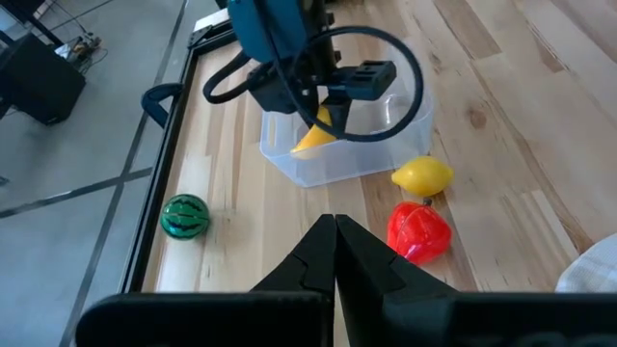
The small watermelon — how wide is it in reality? (Unit: centimeters)
About 5.8 cm.

